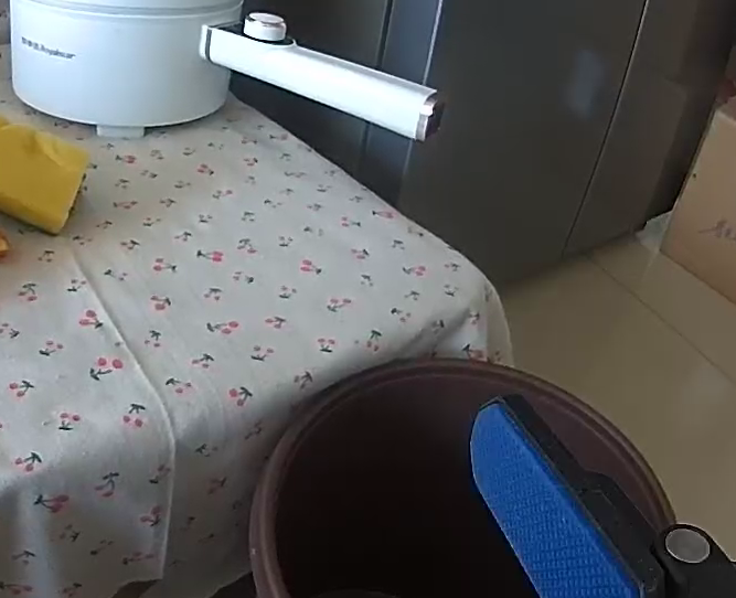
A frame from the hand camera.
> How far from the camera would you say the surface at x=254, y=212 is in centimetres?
50.0 centimetres
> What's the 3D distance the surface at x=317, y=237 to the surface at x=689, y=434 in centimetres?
67.4 centimetres
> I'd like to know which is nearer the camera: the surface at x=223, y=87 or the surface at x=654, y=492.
the surface at x=654, y=492
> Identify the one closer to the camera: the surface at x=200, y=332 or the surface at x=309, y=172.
the surface at x=200, y=332
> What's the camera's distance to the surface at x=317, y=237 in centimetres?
49.2 centimetres
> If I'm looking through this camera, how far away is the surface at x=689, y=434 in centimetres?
87.6 centimetres
